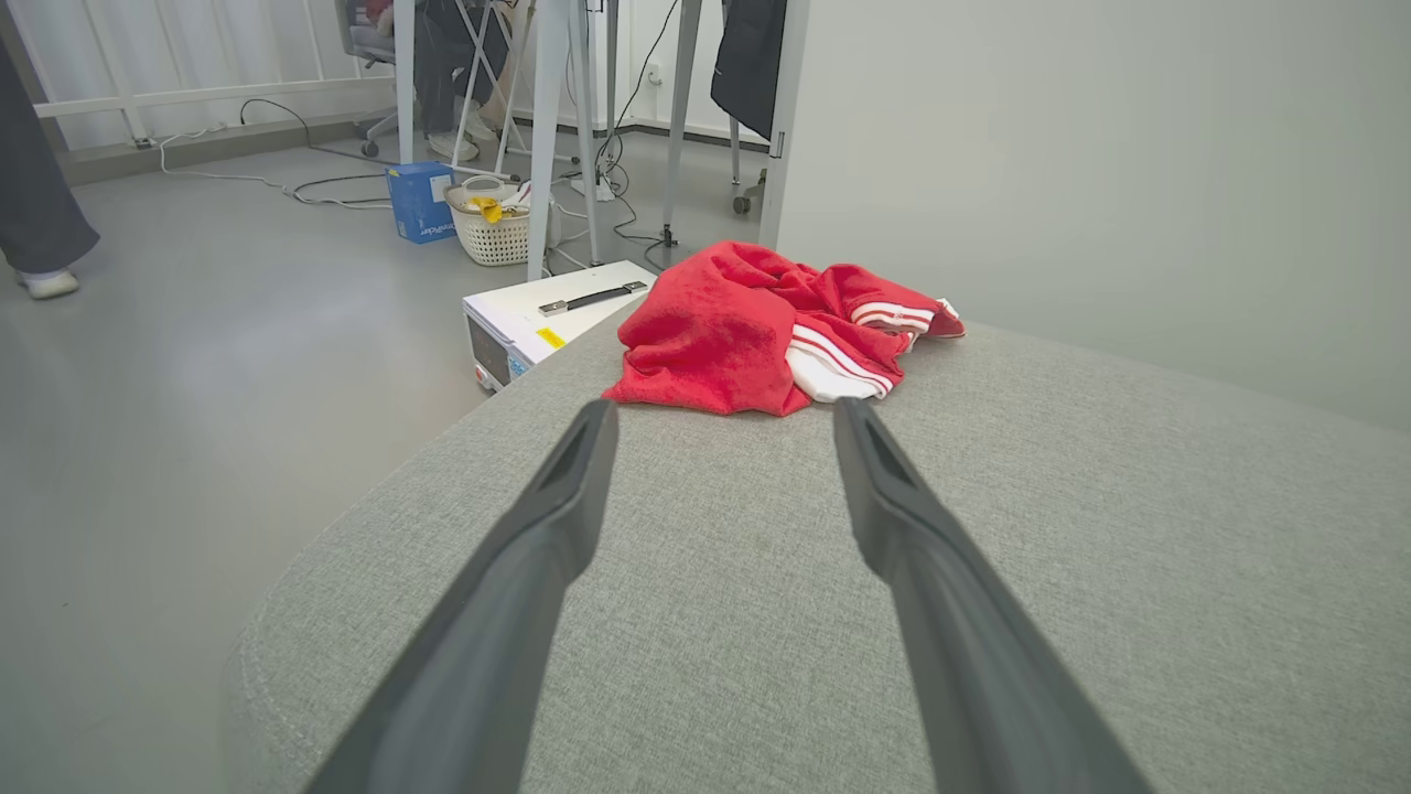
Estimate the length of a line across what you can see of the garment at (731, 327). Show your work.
Real size ≈ 17.4 cm
Edge pixels: (630, 316), (908, 348)
Size in the image = √((908 − 630)² + (348 − 316)²) = 280 px
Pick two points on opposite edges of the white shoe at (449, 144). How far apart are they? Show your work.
Real size ≈ 18.3 cm
Edge pixels: (426, 139), (478, 151)
Size in the image = √((478 − 426)² + (151 − 139)²) = 53 px
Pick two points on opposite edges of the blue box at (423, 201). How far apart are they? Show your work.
Real size ≈ 19.0 cm
Edge pixels: (417, 163), (430, 240)
Size in the image = √((430 − 417)² + (240 − 163)²) = 78 px
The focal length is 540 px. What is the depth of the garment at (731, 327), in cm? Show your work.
Depth = focal length × real size ÷ size in the image = 540 × 17.4 ÷ 280 = 33.6 cm
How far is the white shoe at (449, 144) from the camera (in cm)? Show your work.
Depth = focal length × real size ÷ size in the image = 540 × 18.3 ÷ 53 = 186.5 cm
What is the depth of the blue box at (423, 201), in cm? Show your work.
Depth = focal length × real size ÷ size in the image = 540 × 19.0 ÷ 78 = 131.5 cm
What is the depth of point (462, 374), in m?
0.991
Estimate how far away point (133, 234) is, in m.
1.468
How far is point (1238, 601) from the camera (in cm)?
22.4
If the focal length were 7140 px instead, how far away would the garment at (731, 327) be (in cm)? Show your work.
Depth = focal length × real size ÷ size in the image = 7140 × 17.4 ÷ 280 = 443.7 cm
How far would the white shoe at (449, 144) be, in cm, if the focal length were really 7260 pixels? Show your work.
Depth = focal length × real size ÷ size in the image = 7260 × 18.3 ÷ 53 = 2506.8 cm
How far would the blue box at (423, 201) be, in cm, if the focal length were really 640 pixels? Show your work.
Depth = focal length × real size ÷ size in the image = 640 × 19.0 ÷ 78 = 155.9 cm
